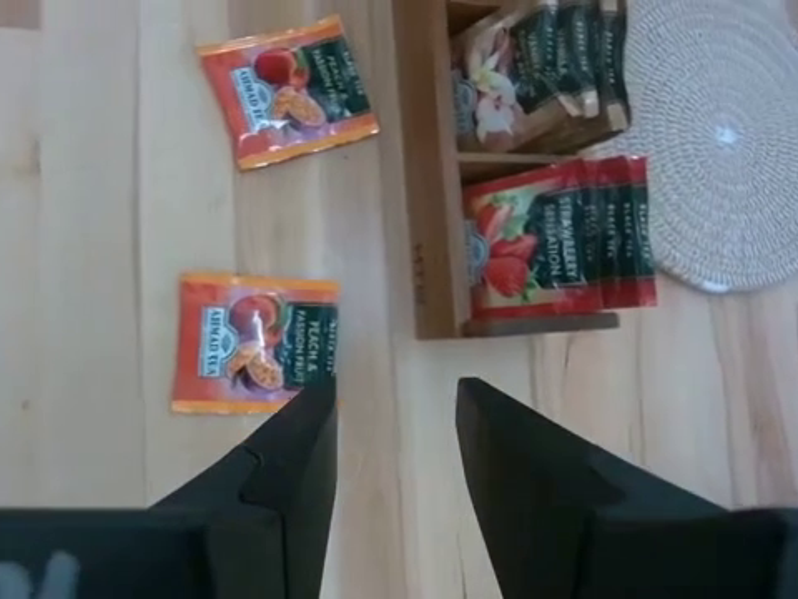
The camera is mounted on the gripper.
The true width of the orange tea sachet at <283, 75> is 7.1 cm.
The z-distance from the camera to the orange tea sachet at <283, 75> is 27.1 cm.
